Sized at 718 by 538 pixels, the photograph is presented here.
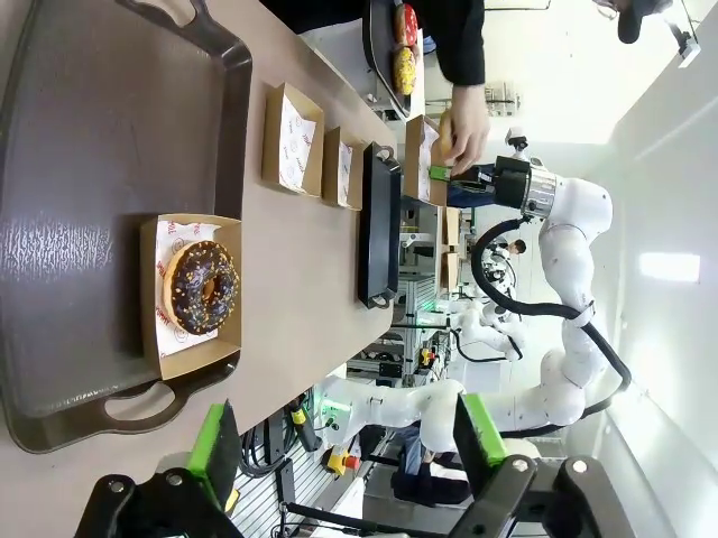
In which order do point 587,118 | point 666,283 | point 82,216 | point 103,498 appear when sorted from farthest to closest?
point 587,118 → point 666,283 → point 82,216 → point 103,498

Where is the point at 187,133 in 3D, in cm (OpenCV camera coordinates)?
(-17.2, -15.0, 38.6)

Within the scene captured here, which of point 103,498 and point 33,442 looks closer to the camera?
point 103,498

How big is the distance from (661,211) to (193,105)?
13.433ft

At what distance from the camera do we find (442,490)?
323.7cm

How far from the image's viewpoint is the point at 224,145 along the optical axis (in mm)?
436

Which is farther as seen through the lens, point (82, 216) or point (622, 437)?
point (622, 437)

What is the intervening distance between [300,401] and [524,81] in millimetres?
4918

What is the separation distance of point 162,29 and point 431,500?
380.3cm

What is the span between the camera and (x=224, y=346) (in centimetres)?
42.6

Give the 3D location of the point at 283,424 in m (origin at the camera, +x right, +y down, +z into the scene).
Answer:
(-0.164, 0.351, 0.917)

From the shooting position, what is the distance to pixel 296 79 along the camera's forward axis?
615 millimetres

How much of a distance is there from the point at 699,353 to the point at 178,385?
3.465 metres

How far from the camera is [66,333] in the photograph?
0.263 meters

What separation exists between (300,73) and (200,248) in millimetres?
407

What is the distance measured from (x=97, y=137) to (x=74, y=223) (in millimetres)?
75

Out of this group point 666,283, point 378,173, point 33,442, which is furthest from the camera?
point 666,283

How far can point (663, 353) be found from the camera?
280.5 cm

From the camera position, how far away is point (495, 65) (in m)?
4.430

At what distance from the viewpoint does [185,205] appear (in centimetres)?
39.4

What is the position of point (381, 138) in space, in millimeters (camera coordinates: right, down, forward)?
(83, -385, 1085)

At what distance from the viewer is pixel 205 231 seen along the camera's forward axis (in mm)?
403

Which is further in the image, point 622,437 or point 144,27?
point 622,437
